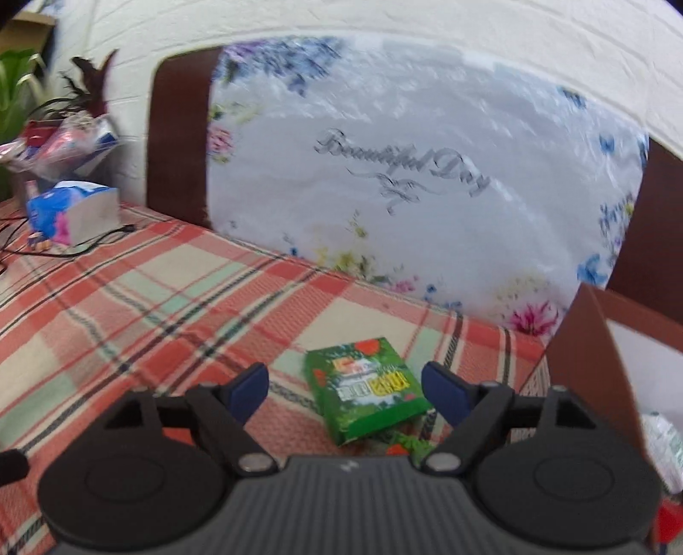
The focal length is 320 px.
Report the depth value at the green box at column 369, row 395. Give it in inches.
=> 6.8 inches
Which is closer: the point at column 384, row 135, the brown cardboard box at column 598, row 342?
=> the brown cardboard box at column 598, row 342
How much deeper does the point at column 255, row 231 sit in the image than the point at column 355, row 345, in inches?
=> 6.3 inches
